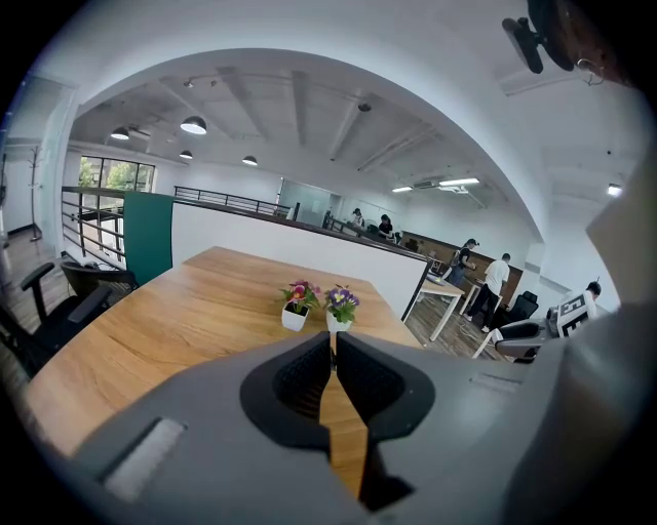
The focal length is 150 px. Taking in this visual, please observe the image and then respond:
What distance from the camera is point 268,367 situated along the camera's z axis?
0.06 metres

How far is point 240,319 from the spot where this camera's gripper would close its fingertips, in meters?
0.39

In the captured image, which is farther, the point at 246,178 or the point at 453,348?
the point at 246,178

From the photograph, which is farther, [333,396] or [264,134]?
[264,134]

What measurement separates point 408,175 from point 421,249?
257.4 centimetres

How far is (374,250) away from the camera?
934mm

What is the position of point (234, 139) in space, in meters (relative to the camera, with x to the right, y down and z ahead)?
(-3.353, -4.140, 4.096)

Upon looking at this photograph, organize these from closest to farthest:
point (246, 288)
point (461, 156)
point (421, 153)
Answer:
point (246, 288) → point (461, 156) → point (421, 153)

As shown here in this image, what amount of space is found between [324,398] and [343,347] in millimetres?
271

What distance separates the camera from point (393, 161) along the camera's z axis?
4.05 meters

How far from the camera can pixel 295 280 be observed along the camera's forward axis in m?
0.71

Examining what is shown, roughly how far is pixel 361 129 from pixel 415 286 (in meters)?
3.97

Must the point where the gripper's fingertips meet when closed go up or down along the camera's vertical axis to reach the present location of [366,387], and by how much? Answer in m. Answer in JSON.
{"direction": "down", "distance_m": 0.022}

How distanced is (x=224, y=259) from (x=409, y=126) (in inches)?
155.13

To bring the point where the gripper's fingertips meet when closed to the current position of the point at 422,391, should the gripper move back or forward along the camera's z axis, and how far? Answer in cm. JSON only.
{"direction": "back", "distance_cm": 6.7}

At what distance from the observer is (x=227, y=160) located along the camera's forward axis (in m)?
4.31

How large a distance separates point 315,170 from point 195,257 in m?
5.54

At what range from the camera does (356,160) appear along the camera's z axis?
16.084 feet

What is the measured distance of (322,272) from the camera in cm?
91.9

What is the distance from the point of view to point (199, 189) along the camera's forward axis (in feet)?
14.55

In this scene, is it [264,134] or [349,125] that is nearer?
[349,125]

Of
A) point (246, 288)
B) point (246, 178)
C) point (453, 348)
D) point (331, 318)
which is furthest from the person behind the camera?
point (246, 178)

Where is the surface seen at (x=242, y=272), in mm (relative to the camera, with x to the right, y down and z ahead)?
(-383, 62, 621)

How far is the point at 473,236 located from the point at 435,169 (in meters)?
2.14

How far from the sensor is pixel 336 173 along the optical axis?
5.24 m

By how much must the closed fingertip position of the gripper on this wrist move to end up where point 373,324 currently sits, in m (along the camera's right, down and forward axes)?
(0.152, 0.198, 0.437)

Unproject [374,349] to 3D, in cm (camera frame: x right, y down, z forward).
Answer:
(2.5, 5.2, 7.9)
